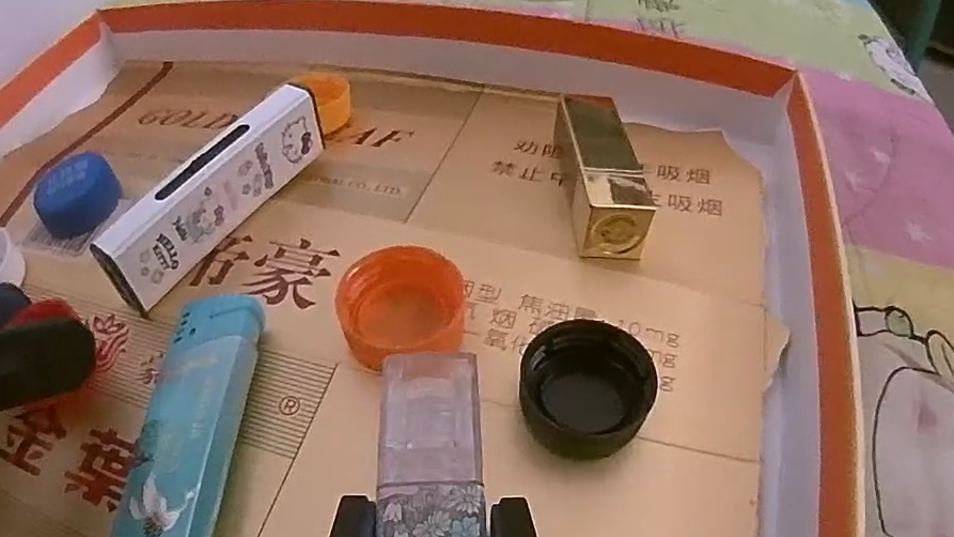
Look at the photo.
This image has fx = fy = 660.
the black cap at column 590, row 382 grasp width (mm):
30
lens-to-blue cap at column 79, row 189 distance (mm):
183
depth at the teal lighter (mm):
121
